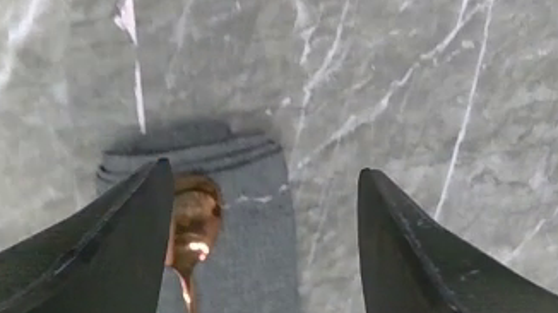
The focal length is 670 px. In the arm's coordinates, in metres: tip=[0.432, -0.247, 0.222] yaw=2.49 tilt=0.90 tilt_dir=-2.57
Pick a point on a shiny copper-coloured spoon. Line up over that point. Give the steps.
Shiny copper-coloured spoon: pixel (195, 223)
Spot straight below the gripper: (119, 112)
Error right in the image: about 0.030 m
Error up in the image: about -0.050 m
Image right, in the arm's axes = (cos(yaw), sin(yaw)) = (cos(2.49), sin(2.49)) = (-0.795, 0.606)
Image up, in the arm's axes = (-sin(yaw), cos(yaw)) = (-0.606, -0.795)
Move = error right * image right + error up * image up = 0.030 * (-0.795, 0.606) + (-0.050) * (-0.606, -0.795) = (0.006, 0.058) m
Target = tip + move = (0.432, -0.247) + (0.006, 0.058) = (0.438, -0.189) m
Length of the move = sqrt(0.006^2 + 0.058^2) = 0.058 m
Lined up already (within 0.02 m)? 0.058 >= 0.02, so no
